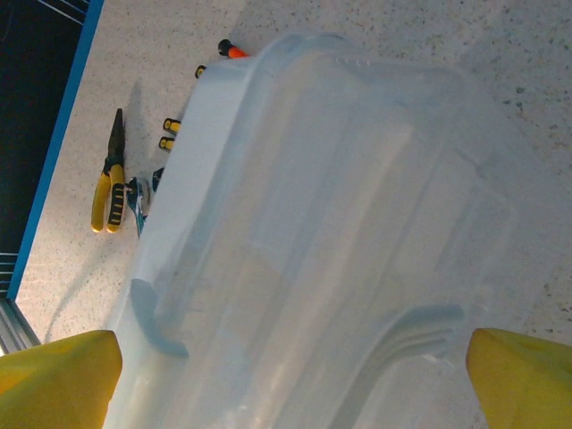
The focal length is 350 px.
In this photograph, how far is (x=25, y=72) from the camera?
566mm

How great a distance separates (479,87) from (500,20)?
4.3cm

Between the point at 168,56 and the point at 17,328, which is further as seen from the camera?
the point at 17,328

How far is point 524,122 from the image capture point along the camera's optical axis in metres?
0.199

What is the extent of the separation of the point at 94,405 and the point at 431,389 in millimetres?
189

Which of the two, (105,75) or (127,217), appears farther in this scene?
(105,75)

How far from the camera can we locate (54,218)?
0.547m

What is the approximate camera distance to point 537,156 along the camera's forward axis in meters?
0.193

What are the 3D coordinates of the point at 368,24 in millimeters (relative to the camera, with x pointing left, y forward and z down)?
(-63, 267, -149)

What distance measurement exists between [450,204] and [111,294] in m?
0.392

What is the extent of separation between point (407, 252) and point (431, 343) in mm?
55

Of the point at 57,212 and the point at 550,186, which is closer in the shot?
the point at 550,186

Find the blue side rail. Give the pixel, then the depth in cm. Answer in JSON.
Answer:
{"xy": [62, 117], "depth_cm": 59.9}

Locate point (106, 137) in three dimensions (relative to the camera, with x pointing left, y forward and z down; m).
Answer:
(0.250, 0.482, -0.112)

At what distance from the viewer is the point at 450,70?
225mm

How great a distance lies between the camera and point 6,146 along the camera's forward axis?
1.899ft

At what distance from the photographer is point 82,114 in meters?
0.536

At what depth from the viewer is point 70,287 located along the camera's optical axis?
0.487 metres
